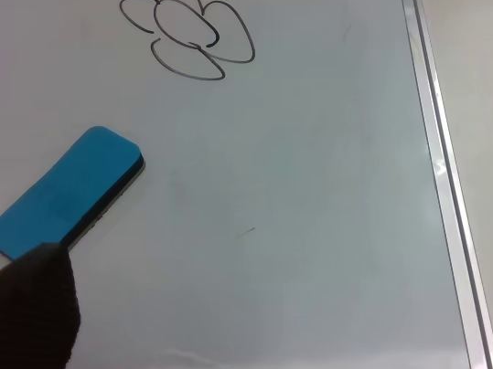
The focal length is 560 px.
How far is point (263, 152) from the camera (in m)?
0.457
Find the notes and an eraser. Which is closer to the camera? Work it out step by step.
Notes: at (187, 26), depth ≈ 54.9 cm
Eraser: at (69, 193), depth ≈ 40.7 cm
Comparison: 40.7 < 54.9
Answer: eraser
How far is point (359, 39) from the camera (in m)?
0.542
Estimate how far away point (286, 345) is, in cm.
36.4
